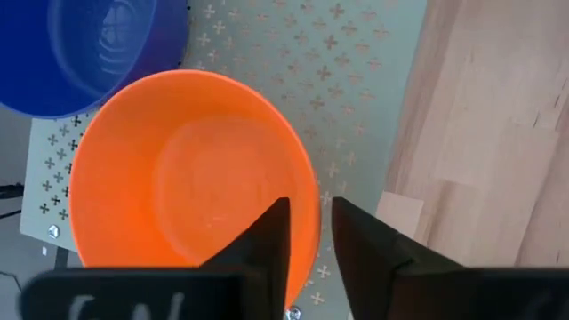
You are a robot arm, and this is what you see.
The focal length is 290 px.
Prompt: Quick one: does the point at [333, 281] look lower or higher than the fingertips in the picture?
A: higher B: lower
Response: B

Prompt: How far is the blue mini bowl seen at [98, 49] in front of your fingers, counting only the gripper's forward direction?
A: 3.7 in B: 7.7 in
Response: A

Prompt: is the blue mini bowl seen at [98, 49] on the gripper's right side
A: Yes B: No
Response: B

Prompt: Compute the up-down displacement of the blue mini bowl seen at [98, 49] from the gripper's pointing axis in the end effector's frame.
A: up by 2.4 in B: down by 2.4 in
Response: A

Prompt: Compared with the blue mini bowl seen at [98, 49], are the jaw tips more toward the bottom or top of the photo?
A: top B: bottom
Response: B

